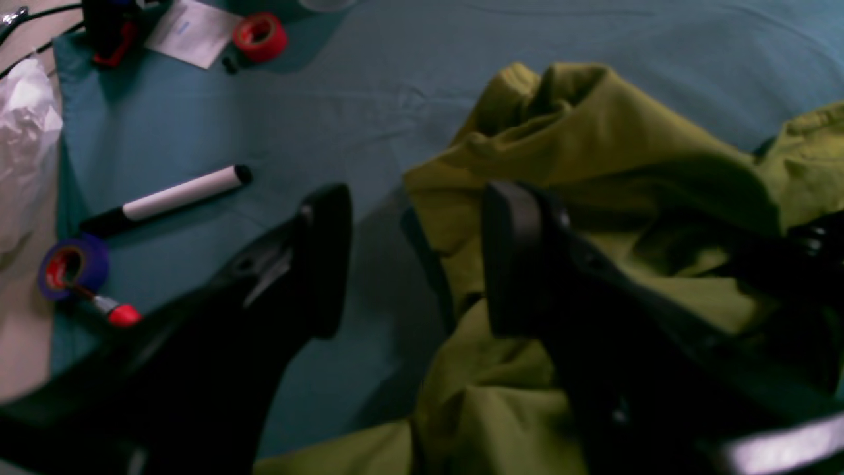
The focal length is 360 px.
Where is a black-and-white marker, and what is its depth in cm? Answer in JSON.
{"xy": [121, 218], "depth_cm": 28.4}
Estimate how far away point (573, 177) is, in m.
0.21
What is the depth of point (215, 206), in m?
0.29
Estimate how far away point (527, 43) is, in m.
0.31
